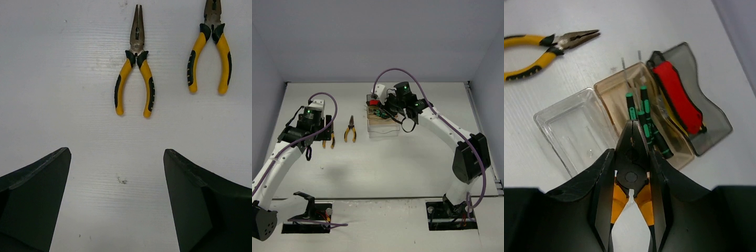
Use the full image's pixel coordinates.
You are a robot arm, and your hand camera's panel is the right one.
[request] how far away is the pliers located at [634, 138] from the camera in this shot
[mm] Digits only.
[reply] 131
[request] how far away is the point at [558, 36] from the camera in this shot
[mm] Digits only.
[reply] 309
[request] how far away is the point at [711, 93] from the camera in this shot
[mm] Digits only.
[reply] 396
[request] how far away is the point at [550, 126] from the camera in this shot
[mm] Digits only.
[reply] 304
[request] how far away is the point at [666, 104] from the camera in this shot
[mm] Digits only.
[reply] 314
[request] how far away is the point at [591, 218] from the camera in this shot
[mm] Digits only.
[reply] 66
